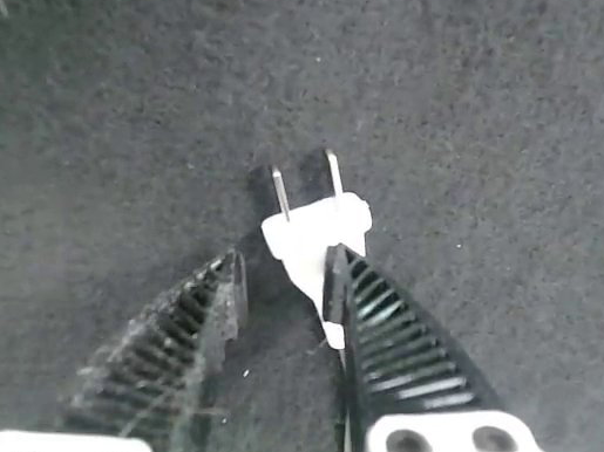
farthest of the white two-prong plug at [312, 228] and the spot at [68, 53] ... The white two-prong plug at [312, 228].
z offset the spot at [75, 138] from the spot at [138, 410] ... 2.5 cm.
estimated depth of the spot at [454, 346] ... 9.6 cm.
the spot at [449, 155] z distance from camera ... 12.8 cm.
the spot at [36, 381]/the spot at [185, 287] farther from lens ... The spot at [36, 381].
the white two-prong plug at [312, 228] ↔ the spot at [449, 155] distance ... 3.8 cm.
Distance (the spot at [75, 138], the spot at [185, 287]) ... 3.8 cm.
